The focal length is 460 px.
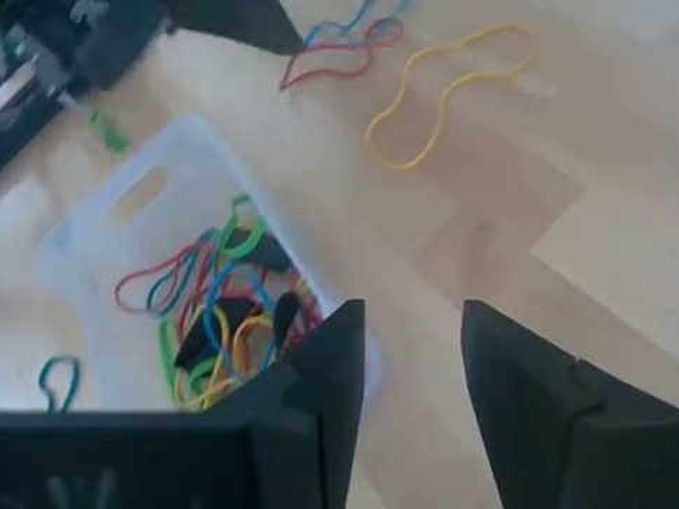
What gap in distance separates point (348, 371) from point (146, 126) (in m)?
0.458

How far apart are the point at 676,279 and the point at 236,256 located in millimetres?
237

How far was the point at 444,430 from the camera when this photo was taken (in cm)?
21.9

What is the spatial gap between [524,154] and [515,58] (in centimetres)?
7.9

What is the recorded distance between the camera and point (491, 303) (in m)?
0.235

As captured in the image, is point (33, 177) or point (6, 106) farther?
point (6, 106)

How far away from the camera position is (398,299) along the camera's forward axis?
0.261m

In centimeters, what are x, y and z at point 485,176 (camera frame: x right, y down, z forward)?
(8.8, -4.7, 26.9)

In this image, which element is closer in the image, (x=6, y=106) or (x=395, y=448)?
(x=395, y=448)

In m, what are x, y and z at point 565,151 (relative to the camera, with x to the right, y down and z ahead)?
(0.128, -0.058, 0.252)

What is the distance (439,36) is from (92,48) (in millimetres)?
231

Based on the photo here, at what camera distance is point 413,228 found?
0.276m

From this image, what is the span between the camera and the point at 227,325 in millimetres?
275

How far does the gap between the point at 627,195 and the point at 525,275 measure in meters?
0.066

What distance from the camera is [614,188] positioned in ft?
0.755

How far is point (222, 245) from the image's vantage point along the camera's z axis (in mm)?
305

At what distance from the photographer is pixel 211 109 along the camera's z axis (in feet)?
1.404

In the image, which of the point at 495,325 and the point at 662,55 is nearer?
the point at 495,325

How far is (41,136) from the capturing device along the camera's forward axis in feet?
1.847

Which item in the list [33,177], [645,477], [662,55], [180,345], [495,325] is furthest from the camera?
[33,177]

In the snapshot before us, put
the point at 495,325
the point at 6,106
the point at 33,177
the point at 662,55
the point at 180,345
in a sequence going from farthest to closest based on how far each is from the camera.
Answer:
the point at 6,106 > the point at 33,177 > the point at 180,345 > the point at 662,55 > the point at 495,325

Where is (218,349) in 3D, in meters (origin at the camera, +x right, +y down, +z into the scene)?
(-0.070, 0.056, 0.274)

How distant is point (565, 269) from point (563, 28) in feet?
0.558
